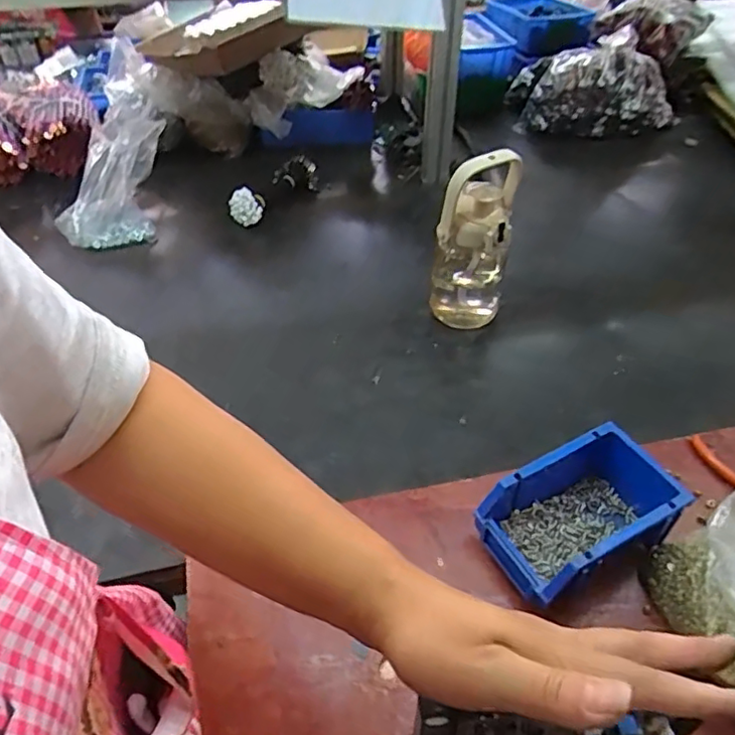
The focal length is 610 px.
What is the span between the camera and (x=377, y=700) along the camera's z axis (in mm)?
475

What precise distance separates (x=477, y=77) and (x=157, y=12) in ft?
2.547

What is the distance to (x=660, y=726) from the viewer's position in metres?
0.306

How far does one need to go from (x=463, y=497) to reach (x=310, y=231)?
59.0 centimetres

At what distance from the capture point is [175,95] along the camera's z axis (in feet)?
3.534

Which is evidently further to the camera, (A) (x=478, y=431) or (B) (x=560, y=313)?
(B) (x=560, y=313)

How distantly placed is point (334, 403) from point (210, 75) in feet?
2.139

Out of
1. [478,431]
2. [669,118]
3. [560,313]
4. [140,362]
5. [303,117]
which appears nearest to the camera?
[140,362]

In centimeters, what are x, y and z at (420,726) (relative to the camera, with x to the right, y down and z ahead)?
(3.0, 20.2, 34.1)

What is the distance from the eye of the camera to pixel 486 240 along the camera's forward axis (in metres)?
0.740

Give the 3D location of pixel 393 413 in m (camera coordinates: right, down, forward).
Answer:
(0.032, 0.057, 0.747)

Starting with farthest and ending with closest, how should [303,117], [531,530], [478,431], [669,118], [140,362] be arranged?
1. [669,118]
2. [303,117]
3. [478,431]
4. [531,530]
5. [140,362]

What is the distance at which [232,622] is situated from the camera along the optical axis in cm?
51.5

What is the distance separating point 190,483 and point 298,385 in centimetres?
47.1

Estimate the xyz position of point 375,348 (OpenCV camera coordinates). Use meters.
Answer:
(0.010, -0.026, 0.835)

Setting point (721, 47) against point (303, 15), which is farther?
point (721, 47)

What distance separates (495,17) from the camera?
1.365 metres

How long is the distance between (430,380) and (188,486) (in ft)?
1.532

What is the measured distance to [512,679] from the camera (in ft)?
0.858

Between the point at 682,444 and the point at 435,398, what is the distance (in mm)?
276

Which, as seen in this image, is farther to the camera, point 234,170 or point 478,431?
point 234,170

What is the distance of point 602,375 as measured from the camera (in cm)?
79.3

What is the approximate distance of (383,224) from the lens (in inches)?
40.75
